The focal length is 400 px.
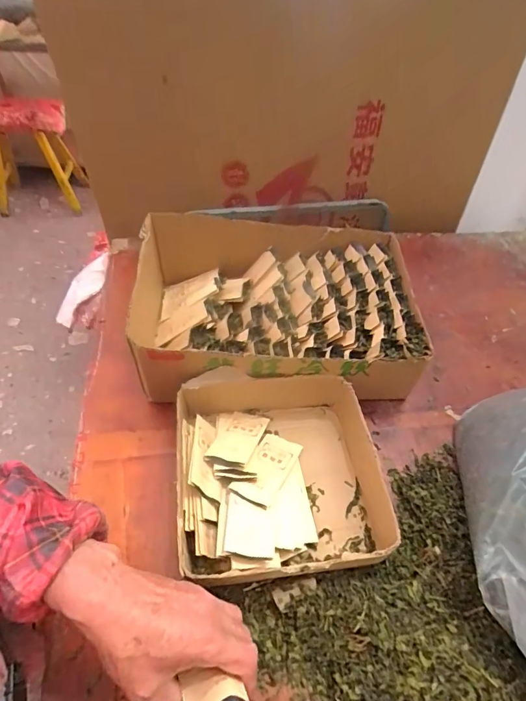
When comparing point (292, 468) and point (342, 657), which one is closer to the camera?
point (342, 657)

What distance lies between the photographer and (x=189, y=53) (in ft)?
1.689

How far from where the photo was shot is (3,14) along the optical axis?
1.532 meters

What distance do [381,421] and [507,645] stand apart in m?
0.273

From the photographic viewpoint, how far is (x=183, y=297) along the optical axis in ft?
2.136

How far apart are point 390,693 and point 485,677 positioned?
3.27 inches

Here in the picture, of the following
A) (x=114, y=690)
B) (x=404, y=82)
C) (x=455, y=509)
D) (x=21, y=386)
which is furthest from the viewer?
(x=21, y=386)

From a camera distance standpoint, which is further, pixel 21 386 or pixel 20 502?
pixel 21 386

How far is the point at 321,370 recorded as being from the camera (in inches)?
20.14

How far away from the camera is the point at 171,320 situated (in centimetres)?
62.6

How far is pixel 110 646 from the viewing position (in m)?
0.288

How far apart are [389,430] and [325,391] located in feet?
0.373

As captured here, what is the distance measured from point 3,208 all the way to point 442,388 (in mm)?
2157

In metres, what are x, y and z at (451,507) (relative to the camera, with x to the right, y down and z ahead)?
(0.224, 0.187, 0.474)

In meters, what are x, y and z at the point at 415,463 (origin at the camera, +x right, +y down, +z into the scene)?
(0.203, 0.151, 0.531)

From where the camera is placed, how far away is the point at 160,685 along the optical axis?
11.93 inches

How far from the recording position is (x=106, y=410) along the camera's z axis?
1.869ft

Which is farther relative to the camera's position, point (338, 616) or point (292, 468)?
point (292, 468)

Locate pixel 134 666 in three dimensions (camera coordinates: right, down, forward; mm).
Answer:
(-93, 231, 290)

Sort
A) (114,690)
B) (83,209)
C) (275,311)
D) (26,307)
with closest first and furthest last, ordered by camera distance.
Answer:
(114,690) < (275,311) < (26,307) < (83,209)

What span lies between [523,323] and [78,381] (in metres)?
1.453

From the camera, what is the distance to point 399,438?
1.833ft

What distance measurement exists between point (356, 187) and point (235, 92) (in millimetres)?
293
